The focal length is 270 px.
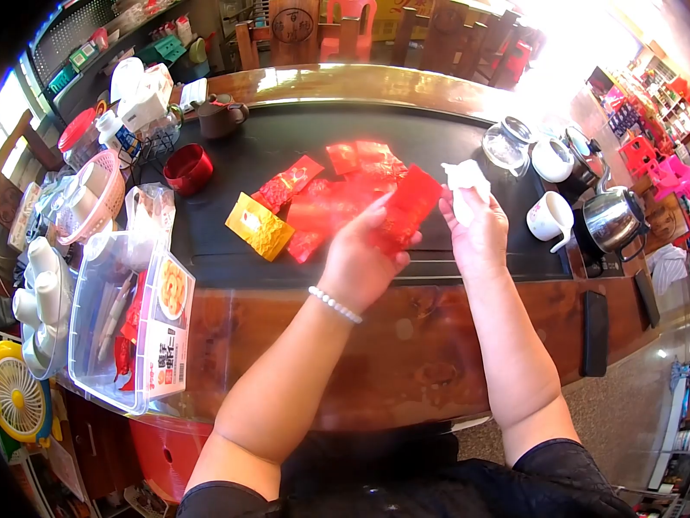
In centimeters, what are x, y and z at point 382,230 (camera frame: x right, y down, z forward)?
(4.2, -3.2, 30.0)

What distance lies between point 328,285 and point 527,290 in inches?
12.43

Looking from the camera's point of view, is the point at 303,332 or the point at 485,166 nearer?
the point at 303,332

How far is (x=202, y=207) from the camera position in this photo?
41.5 centimetres

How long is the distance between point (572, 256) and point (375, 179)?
1.335 feet

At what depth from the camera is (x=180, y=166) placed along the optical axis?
40.4cm

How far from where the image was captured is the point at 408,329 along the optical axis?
32.1 cm

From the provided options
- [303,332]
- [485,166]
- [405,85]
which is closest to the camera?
[303,332]

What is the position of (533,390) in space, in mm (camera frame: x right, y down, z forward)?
(212, 148, 218)

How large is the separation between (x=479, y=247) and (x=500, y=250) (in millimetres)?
25

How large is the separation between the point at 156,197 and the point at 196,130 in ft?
0.811

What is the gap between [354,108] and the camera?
0.985 meters

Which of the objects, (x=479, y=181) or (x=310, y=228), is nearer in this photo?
(x=479, y=181)

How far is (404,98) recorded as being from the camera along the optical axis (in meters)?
3.804

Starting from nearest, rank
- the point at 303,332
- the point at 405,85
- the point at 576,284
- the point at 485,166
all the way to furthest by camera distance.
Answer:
1. the point at 303,332
2. the point at 576,284
3. the point at 485,166
4. the point at 405,85

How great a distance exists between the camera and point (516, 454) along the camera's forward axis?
0.198 m

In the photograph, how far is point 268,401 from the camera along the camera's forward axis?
0.223 m

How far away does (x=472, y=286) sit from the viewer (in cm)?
29.2

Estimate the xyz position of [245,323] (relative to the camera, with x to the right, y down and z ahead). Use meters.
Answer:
(-0.132, 0.082, 0.327)

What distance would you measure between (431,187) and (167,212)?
399 mm

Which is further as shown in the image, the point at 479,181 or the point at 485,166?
the point at 485,166

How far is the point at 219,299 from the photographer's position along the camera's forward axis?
383 millimetres

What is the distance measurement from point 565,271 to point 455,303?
0.867 feet
